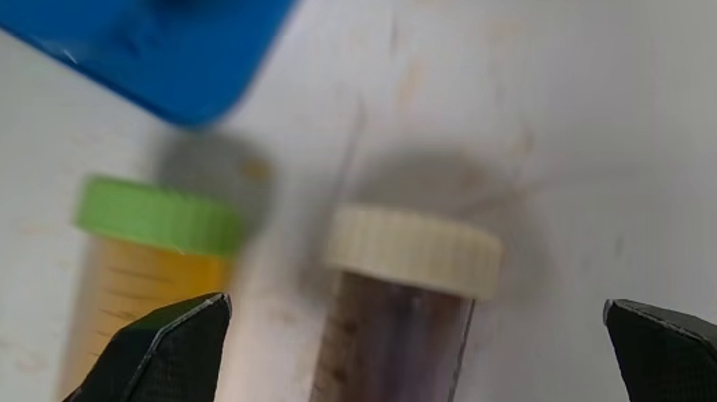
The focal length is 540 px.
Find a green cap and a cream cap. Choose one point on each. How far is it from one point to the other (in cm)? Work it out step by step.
Green cap: pixel (120, 209), depth ≈ 11.7 cm
Cream cap: pixel (407, 249), depth ≈ 10.5 cm
Gap across the image ≈ 6.2 cm
Depth gap = 11.7 - 10.5 = 1.2 cm
Distance = √(gap across the image² + depth gap²) = √(6.2² + 1.2²) = 6.3 cm
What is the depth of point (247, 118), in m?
0.14
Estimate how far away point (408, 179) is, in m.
0.13
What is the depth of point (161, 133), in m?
0.14
